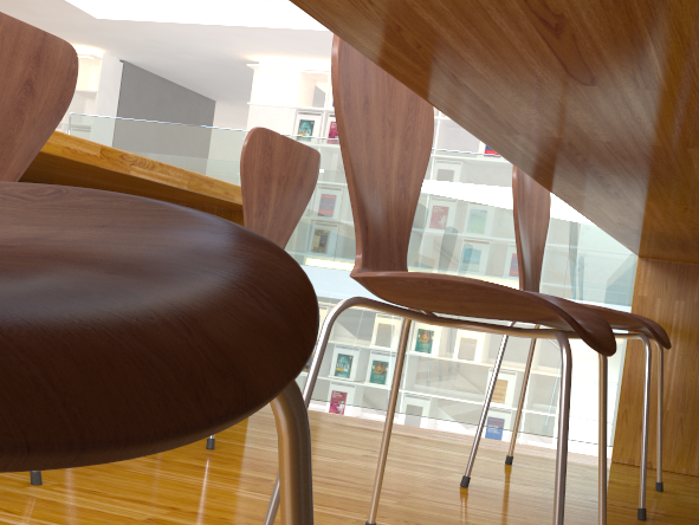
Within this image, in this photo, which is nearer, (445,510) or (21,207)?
(21,207)

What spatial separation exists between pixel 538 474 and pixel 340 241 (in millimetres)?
994

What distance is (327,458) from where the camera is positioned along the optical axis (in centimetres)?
228

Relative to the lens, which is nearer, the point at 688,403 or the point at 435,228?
the point at 688,403

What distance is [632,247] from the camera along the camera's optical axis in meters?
2.47

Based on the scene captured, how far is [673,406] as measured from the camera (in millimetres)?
2712

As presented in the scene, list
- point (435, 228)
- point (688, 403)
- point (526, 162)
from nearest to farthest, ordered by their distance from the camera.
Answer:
point (526, 162)
point (688, 403)
point (435, 228)

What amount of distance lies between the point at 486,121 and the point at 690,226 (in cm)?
88

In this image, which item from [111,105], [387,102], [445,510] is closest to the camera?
[387,102]

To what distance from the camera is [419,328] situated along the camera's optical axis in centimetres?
300

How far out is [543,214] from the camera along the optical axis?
8.02 ft

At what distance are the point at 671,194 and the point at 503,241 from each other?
1540 mm

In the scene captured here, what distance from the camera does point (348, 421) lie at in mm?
2943

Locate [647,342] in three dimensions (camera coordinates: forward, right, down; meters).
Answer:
(2.07, 0.60, 0.16)

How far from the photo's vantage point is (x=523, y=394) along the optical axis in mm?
2467

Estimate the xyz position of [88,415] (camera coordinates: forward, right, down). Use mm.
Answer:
(218, -53, 32)

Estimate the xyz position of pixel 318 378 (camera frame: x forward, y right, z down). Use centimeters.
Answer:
(307, -9, 34)

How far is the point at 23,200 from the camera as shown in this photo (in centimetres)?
47

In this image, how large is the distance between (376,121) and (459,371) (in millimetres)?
1650

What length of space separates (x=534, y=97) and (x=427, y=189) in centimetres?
212

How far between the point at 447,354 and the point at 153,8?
6.62m

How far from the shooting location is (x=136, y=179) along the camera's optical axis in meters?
2.45

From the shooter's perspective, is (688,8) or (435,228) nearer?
(688,8)
